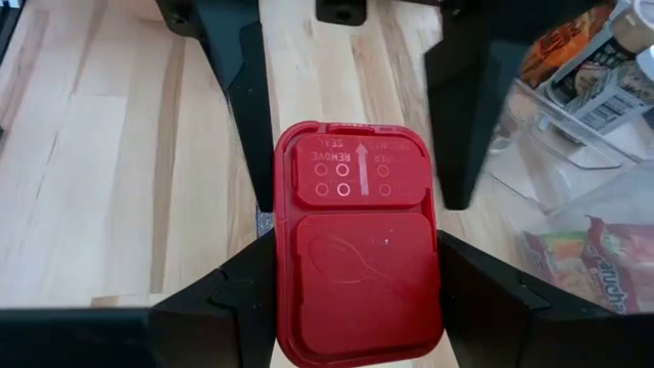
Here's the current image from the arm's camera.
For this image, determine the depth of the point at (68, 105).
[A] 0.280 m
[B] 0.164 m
[A] 0.280 m

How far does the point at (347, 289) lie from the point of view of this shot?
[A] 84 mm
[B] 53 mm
[A] 84 mm

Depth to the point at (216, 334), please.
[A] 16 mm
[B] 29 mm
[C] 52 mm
[C] 52 mm

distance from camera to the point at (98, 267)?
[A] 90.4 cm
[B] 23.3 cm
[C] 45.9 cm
[B] 23.3 cm

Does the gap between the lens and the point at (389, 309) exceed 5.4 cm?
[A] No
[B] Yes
[B] Yes

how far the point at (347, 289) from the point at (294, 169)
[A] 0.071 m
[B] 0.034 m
[B] 0.034 m

